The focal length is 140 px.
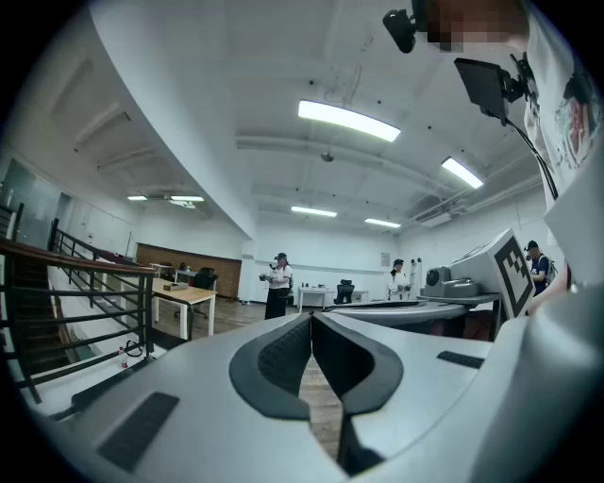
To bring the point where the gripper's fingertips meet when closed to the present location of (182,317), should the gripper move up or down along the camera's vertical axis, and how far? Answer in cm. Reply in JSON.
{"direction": "down", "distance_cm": 73.7}

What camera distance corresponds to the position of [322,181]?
341.6 cm

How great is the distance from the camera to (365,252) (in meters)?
5.201

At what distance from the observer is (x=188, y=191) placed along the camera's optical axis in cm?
365.6

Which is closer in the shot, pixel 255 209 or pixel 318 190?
pixel 318 190

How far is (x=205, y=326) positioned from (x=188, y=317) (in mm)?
564

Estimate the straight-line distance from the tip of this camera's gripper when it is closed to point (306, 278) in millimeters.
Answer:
4885

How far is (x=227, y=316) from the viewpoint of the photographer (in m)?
2.810

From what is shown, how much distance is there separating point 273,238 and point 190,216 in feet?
11.360

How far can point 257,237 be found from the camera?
4780 mm

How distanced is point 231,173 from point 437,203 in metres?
5.411

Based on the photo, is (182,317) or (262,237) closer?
(182,317)

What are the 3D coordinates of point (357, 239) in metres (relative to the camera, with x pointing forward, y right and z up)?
(5.236, 1.834, 0.108)

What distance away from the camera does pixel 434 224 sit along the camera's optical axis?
3.592 metres

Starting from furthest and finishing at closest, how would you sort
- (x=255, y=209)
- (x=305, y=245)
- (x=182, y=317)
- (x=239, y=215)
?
(x=305, y=245) → (x=255, y=209) → (x=239, y=215) → (x=182, y=317)

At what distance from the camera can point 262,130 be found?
2.166 meters

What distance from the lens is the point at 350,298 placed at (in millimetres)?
3886

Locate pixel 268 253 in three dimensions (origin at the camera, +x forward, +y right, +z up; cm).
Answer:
(475.5, -135.3, -38.4)

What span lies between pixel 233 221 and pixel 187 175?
1.612 metres

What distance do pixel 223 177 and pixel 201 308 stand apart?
3.098 meters

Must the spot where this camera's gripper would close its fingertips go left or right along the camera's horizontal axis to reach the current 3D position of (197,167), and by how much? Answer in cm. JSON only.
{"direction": "left", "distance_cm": 140.8}

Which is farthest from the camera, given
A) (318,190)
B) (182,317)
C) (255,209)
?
(255,209)

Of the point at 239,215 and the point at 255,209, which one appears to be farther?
the point at 255,209

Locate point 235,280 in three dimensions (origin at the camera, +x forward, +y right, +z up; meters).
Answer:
(4.474, -2.473, -1.315)

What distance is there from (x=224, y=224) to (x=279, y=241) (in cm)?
217.1

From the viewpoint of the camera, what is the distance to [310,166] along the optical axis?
2963mm

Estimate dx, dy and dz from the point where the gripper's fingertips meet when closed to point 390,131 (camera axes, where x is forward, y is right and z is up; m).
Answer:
(1.196, 0.955, 1.358)
